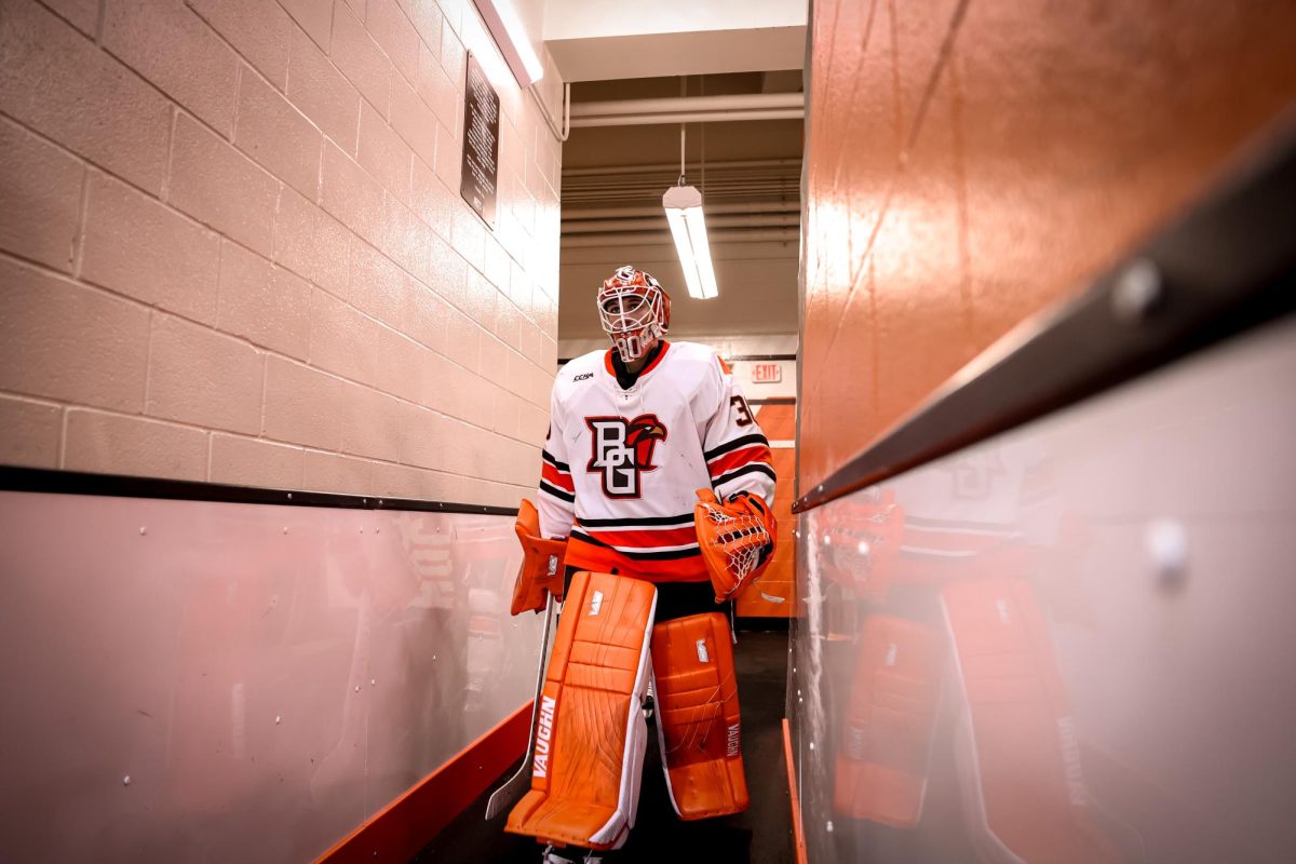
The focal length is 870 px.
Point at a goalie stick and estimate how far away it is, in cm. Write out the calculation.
Location: (525, 768)
Endpoints: (497, 815), (551, 595)
Size in pixels = sqrt((551 - 497)**2 + (815 - 595)**2) = 227 px
Actual size ~ 77.1 cm
Depth = focal length * actual size / size in pixels = 870 * 77.1 / 227 = 295.5 cm
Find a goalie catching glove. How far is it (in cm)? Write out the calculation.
Location: (733, 539)
Endpoints: (732, 494), (734, 593)
Size in pixels = sqrt((734 - 732)**2 + (593 - 494)**2) = 99 px
Actual size ~ 32.2 cm
Depth = focal length * actual size / size in pixels = 870 * 32.2 / 99 = 283.0 cm
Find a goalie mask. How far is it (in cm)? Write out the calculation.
Location: (634, 311)
Endpoints: (628, 265), (637, 359)
Size in pixels = sqrt((637 - 628)**2 + (359 - 265)**2) = 94 px
Actual size ~ 33.4 cm
Depth = focal length * actual size / size in pixels = 870 * 33.4 / 94 = 309.1 cm
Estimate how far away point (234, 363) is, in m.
2.24
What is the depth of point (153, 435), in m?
2.02
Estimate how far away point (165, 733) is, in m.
2.02
